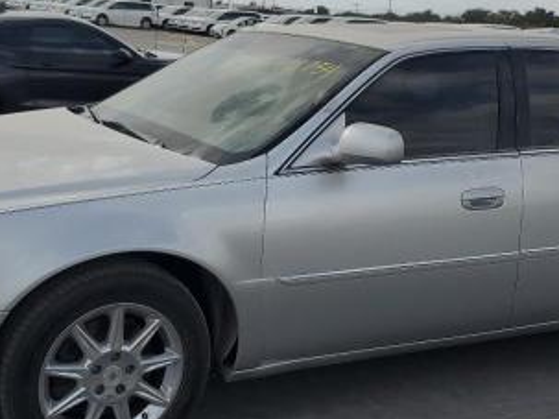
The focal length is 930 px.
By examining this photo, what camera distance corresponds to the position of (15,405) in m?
3.10

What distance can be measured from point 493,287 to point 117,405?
165cm

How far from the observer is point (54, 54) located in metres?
10.2

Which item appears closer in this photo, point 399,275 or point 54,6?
point 399,275

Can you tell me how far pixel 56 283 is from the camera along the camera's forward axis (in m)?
3.10

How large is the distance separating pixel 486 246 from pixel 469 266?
0.11m

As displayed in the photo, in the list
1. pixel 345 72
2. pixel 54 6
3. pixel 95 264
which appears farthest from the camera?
pixel 54 6

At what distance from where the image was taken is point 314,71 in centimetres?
394

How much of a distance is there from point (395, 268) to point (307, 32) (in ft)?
4.32

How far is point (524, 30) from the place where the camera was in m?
4.66

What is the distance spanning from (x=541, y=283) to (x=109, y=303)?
1.94 m

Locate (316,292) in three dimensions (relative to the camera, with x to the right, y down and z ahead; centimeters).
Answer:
(14, 31, 356)

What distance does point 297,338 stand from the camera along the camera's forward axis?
3594mm

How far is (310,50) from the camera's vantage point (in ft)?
13.5

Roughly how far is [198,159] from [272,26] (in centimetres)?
138

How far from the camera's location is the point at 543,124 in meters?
4.15

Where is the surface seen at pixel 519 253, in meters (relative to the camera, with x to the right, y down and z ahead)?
(1.02, 0.19, 3.97)

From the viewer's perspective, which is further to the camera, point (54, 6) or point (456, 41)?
point (54, 6)

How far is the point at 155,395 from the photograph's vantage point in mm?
3365

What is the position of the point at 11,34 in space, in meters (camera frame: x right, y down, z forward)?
(-2.95, -1.93, 10.15)

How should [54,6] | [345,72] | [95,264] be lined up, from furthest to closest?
[54,6]
[345,72]
[95,264]

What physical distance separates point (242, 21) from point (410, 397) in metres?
45.9
